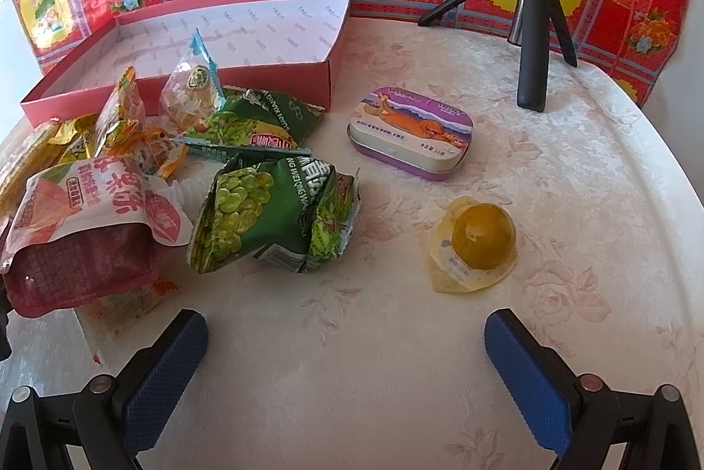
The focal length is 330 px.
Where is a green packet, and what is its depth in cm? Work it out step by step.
Location: (290, 211)
Edge pixels: (200, 215), (356, 213)
Span in the image = √((356 − 200)² + (215 − 213)²) = 156 px
Physical span ≈ 5.6 cm
Distance = focal length × physical span ÷ span in the image = 330 × 5.6 ÷ 156 = 11.8 cm
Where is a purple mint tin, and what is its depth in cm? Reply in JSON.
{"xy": [401, 128], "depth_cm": 15.2}
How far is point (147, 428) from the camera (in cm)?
6.1
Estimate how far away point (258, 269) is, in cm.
12.7
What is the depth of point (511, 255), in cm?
12.8
